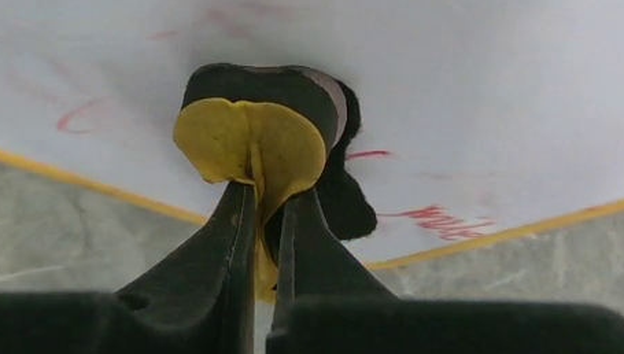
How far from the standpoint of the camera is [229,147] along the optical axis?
128 mm

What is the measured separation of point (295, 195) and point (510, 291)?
24.9 cm

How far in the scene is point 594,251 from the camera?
0.353 m

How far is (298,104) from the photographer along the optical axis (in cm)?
12.5

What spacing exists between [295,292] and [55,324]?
1.85 inches

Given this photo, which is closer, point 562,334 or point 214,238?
point 562,334

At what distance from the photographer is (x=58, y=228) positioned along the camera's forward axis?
0.700 ft

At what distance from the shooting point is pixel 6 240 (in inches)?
8.20

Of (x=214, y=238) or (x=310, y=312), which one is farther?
(x=214, y=238)

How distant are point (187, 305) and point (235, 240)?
0.090 feet

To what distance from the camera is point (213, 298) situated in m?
0.075

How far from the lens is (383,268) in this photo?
0.939 ft

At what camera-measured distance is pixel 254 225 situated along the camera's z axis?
4.20 inches

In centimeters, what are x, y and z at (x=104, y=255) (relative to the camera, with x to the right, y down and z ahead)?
(-7.8, 2.9, 22.6)

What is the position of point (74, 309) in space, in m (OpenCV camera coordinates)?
(-0.013, 0.007, 0.033)

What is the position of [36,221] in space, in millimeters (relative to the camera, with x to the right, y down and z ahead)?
(-97, 16, 209)

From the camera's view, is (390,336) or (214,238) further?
(214,238)

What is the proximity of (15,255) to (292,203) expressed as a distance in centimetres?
14.0

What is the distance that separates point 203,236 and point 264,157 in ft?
0.102

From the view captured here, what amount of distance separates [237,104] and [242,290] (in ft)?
0.172

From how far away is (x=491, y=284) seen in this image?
329 mm
